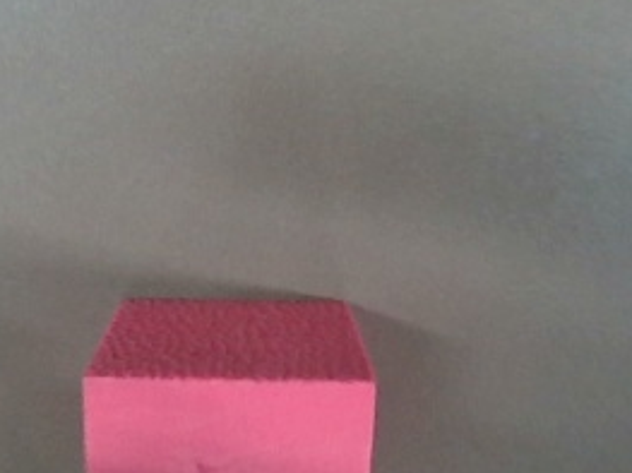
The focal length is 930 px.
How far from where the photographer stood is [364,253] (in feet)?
0.81

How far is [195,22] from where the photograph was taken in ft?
0.76

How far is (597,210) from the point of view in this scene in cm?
24.8

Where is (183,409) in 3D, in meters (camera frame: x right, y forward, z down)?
(-0.027, 0.187, 0.035)

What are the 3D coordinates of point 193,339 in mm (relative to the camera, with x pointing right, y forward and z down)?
(-28, 210, 24)

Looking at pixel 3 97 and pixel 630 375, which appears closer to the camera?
pixel 3 97

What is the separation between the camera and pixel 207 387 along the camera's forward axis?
18.7 centimetres

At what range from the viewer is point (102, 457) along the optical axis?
188 millimetres

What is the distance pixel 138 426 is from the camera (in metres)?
0.19

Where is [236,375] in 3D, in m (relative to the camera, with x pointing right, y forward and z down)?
(-0.016, 0.189, 0.028)

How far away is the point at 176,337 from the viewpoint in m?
0.21

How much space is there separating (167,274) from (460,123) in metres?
0.08

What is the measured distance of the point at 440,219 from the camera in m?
0.24

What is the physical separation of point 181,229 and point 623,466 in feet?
0.45

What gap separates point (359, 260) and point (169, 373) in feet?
0.24

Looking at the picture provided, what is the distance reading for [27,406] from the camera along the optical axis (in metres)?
0.25

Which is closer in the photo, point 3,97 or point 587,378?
point 3,97

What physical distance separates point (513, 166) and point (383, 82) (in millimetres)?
40

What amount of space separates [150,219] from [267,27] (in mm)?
57

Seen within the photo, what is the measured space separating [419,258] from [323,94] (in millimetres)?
49
